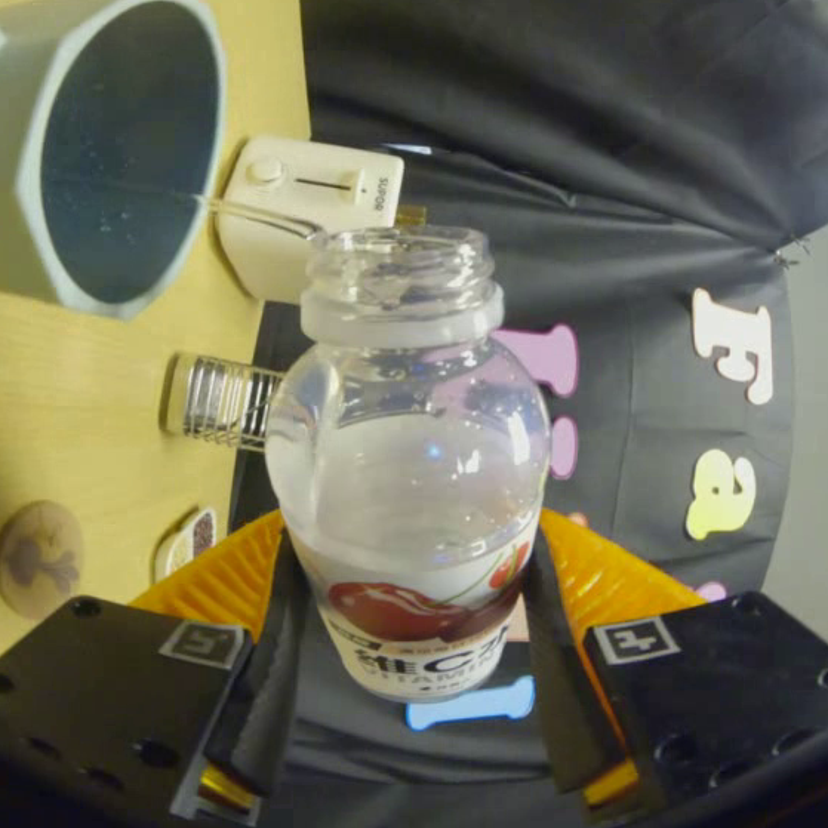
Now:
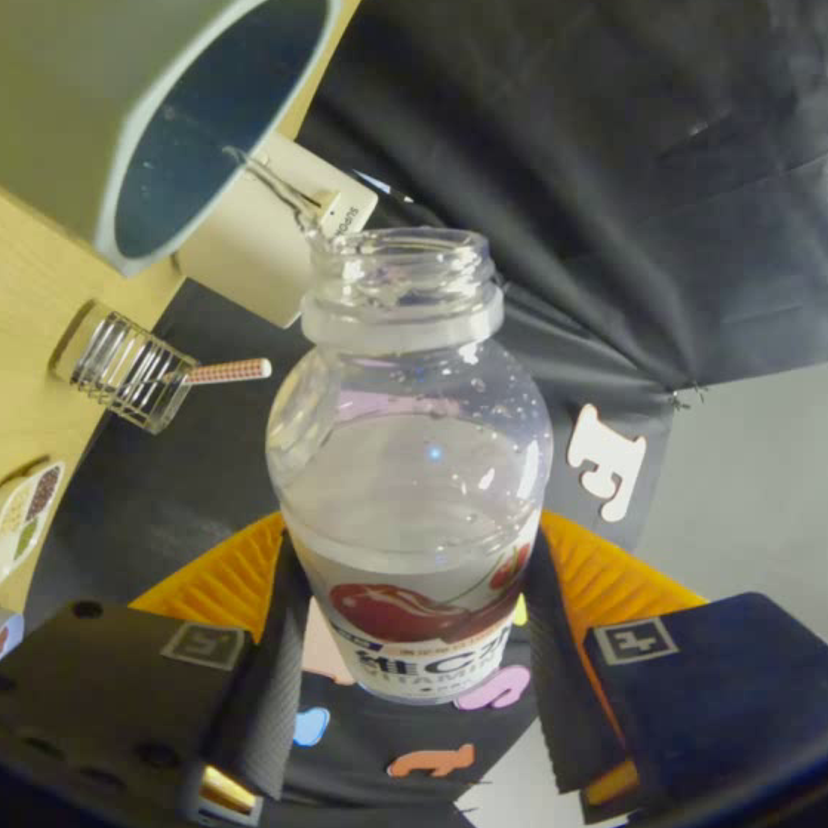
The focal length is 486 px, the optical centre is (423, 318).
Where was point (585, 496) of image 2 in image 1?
[727, 383]
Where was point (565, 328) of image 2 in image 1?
[645, 220]
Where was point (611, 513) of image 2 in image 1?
[757, 395]
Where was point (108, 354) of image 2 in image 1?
[210, 397]
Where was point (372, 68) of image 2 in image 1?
[349, 44]
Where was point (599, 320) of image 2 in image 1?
[675, 203]
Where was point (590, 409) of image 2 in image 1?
[701, 293]
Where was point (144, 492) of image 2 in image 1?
hidden
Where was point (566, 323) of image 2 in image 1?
[645, 216]
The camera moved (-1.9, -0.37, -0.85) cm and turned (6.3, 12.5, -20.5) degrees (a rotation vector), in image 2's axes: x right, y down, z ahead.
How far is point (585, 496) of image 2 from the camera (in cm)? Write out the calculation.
Match in image 1: (727, 383)
Lens distortion: too large to triangulate
Estimated depth ≈ 116.6 cm
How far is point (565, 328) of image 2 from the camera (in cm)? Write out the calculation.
Match in image 1: (645, 220)
Lens distortion: too large to triangulate
Estimated depth ≈ 136.0 cm
